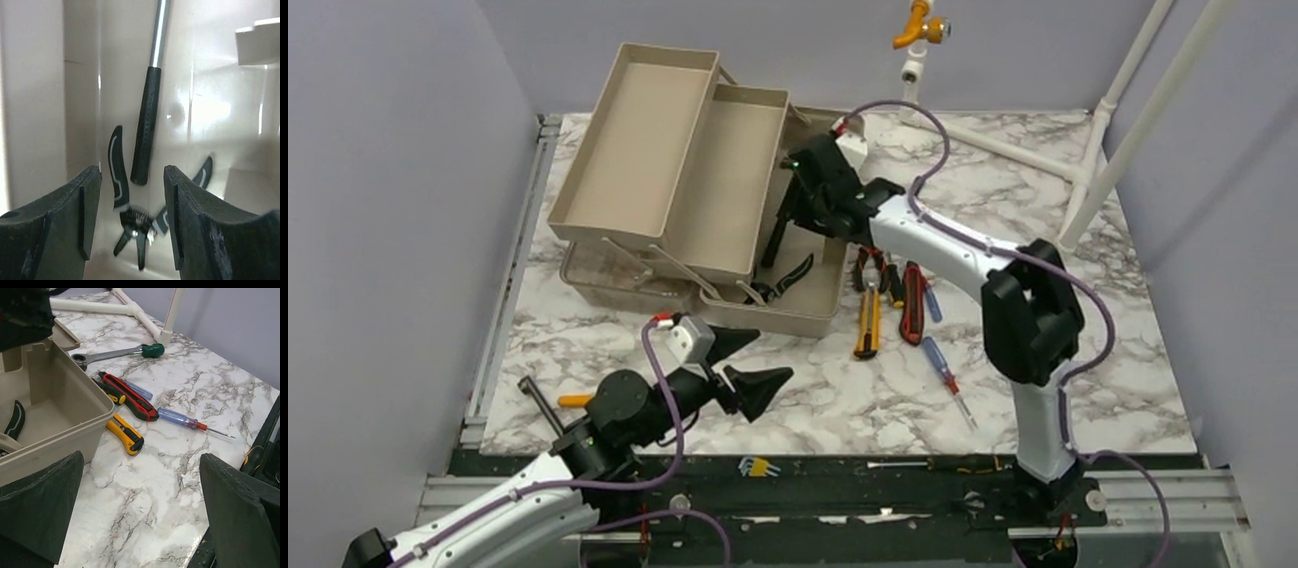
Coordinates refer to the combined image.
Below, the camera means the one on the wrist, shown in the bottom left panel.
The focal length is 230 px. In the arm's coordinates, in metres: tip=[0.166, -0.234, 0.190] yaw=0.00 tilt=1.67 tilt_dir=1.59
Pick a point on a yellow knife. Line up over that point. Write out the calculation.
Yellow knife: at (126, 434)
Where the gripper would land: (109, 549)
Error right in the image ≈ 0.003 m
Error up in the image ≈ 0.172 m
Image right, in the arm's axes = (cos(yaw), sin(yaw)) = (cos(0.00), sin(0.00)) = (1.000, 0.000)
Image up, in the arm's axes = (-sin(yaw), cos(yaw)) = (0.000, 1.000)
Move = error right * image right + error up * image up = 0.003 * (1.000, 0.000) + 0.172 * (0.000, 1.000) = (0.003, 0.172) m
Target = tip + move = (0.166, -0.234) + (0.003, 0.172) = (0.169, -0.062) m
Length of the move = sqrt(0.003^2 + 0.172^2) = 0.172 m
Already lined up (within 0.02 m)? 0.172 >= 0.02, so no
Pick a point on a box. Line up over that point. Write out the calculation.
Box: at (60, 410)
Where the gripper would land: (109, 549)
Error right in the image ≈ -0.110 m
Error up in the image ≈ 0.200 m
Image right, in the arm's axes = (cos(yaw), sin(yaw)) = (cos(0.00), sin(0.00)) = (1.000, 0.000)
Image up, in the arm's axes = (-sin(yaw), cos(yaw)) = (0.000, 1.000)
Move = error right * image right + error up * image up = -0.110 * (1.000, 0.000) + 0.200 * (0.000, 1.000) = (-0.110, 0.200) m
Target = tip + move = (0.166, -0.234) + (-0.110, 0.200) = (0.056, -0.034) m
Length of the move = sqrt((-0.110)^2 + 0.200^2) = 0.228 m
Already lined up (within 0.02 m)? 0.228 >= 0.02, so no
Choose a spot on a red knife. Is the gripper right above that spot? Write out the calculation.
Red knife: at (130, 396)
Where the gripper would land: (109, 549)
Error right in the image ≈ 0.003 m
Error up in the image ≈ 0.273 m
Image right, in the arm's axes = (cos(yaw), sin(yaw)) = (cos(0.00), sin(0.00)) = (1.000, 0.000)
Image up, in the arm's axes = (-sin(yaw), cos(yaw)) = (0.000, 1.000)
Move = error right * image right + error up * image up = 0.003 * (1.000, 0.000) + 0.273 * (0.000, 1.000) = (0.003, 0.273) m
Target = tip + move = (0.166, -0.234) + (0.003, 0.273) = (0.169, 0.039) m
Length of the move = sqrt(0.003^2 + 0.273^2) = 0.273 m
Lined up (within 0.02 m)? 0.273 >= 0.02, so no
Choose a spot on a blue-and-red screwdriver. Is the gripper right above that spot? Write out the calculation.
Blue-and-red screwdriver: at (185, 419)
Where the gripper would land: (109, 549)
Error right in the image ≈ 0.117 m
Error up in the image ≈ 0.243 m
Image right, in the arm's axes = (cos(yaw), sin(yaw)) = (cos(0.00), sin(0.00)) = (1.000, 0.000)
Image up, in the arm's axes = (-sin(yaw), cos(yaw)) = (0.000, 1.000)
Move = error right * image right + error up * image up = 0.117 * (1.000, 0.000) + 0.243 * (0.000, 1.000) = (0.117, 0.243) m
Target = tip + move = (0.166, -0.234) + (0.117, 0.243) = (0.283, 0.009) m
Length of the move = sqrt(0.117^2 + 0.243^2) = 0.270 m
Lined up (within 0.02 m)? 0.270 >= 0.02, so no
